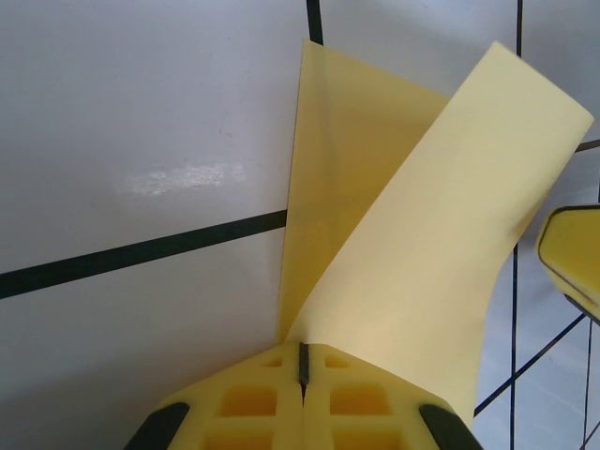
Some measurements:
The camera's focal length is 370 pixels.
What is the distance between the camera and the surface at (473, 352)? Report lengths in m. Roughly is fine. Roughly 0.15 m
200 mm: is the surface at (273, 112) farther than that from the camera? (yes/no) No
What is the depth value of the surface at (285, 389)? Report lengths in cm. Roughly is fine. Roughly 7 cm
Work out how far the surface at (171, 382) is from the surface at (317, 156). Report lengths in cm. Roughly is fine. Roughly 6 cm
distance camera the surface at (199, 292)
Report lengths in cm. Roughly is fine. Roughly 8 cm
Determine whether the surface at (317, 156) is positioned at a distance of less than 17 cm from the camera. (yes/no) Yes
